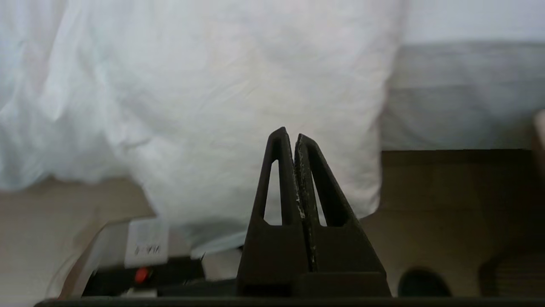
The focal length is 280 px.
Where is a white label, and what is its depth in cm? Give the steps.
Location: (146, 252)
Edges: (146, 265), (147, 219)
Span in the image = sqrt((147 - 146)^2 + (265 - 219)^2) = 46 px
Real span: about 10.0 cm
Distance = focal length * real span / span in the image = 280 * 10.0 / 46 = 60.9 cm
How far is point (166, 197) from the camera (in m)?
0.349
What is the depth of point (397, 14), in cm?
24.2
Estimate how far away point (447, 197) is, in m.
0.815
